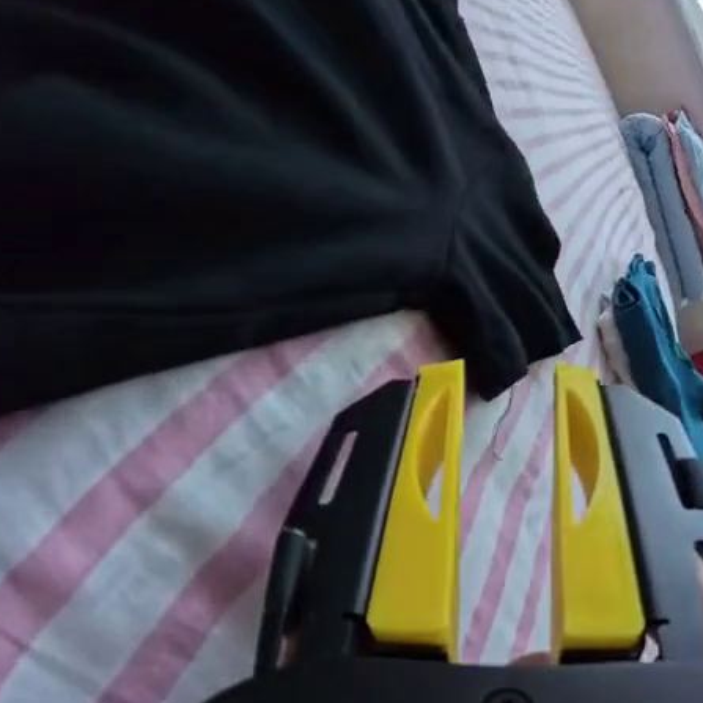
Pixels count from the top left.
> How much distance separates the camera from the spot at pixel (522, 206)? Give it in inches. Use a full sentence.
Relative to the camera, the spot at pixel (522, 206) sits at a depth of 14.8 inches.
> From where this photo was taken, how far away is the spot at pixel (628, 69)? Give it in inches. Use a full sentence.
In this image, the depth of the spot at pixel (628, 69) is roughly 56.9 inches.
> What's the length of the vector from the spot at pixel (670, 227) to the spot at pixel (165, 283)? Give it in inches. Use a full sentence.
Measured point to point, the spot at pixel (670, 227) and the spot at pixel (165, 283) are 63.4 inches apart.
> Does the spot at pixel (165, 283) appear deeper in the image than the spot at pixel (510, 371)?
no
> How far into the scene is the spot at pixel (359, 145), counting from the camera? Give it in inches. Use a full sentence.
The depth of the spot at pixel (359, 145) is 9.6 inches.
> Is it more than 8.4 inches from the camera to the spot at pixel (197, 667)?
no
